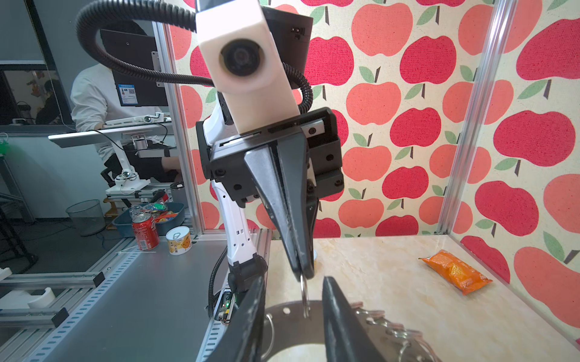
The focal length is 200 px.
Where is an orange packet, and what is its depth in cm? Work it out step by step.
Location: (458, 273)
Edges: (448, 281), (462, 260)
Size in pixels = sqrt((462 - 448)^2 + (281 - 260)^2) = 25 px
True size ≈ 7.5 cm
Distance from the camera = focal length * true size / size in pixels = 200 * 7.5 / 25 = 60.0 cm
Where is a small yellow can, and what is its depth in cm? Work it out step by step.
Location: (178, 236)
Edges: (176, 227), (182, 253)
Size in pixels = sqrt((182 - 176)^2 + (253 - 227)^2) = 27 px
True size ≈ 9.2 cm
Distance from the camera = focal length * true size / size in pixels = 200 * 9.2 / 27 = 68.1 cm
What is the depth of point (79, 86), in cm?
118.8
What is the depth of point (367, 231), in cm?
86.8
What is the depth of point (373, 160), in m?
0.77
